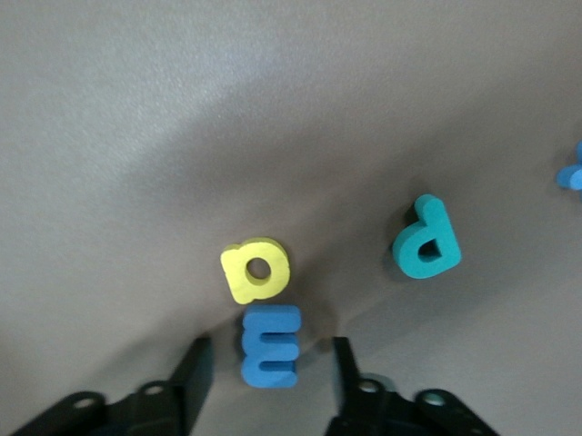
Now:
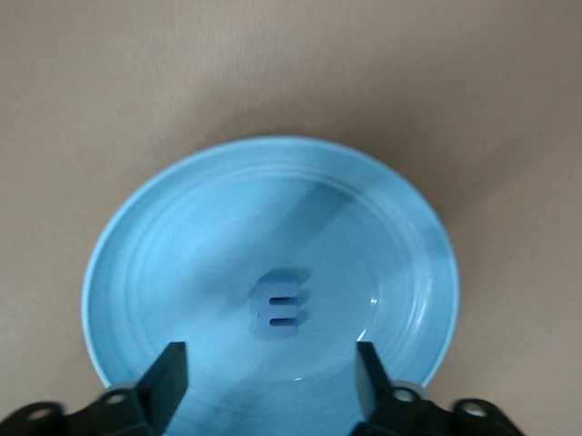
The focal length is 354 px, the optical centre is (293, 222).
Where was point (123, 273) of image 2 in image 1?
out of view
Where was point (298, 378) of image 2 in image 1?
out of view
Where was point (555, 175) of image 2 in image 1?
[144, 356]
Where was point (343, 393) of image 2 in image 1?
out of view
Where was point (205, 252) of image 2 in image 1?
out of view
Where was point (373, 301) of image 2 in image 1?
out of view
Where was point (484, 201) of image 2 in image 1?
[42, 377]
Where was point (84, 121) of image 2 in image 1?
out of view
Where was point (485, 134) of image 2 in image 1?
[26, 294]
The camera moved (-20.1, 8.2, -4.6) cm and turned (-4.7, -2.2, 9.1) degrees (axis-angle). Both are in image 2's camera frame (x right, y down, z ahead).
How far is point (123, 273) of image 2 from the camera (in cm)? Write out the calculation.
In image 1: out of view, so can't triangulate
Depth by eye: about 18.1 cm
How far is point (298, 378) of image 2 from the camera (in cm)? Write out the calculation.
In image 1: out of view, so can't triangulate
Depth by eye: about 21.9 cm
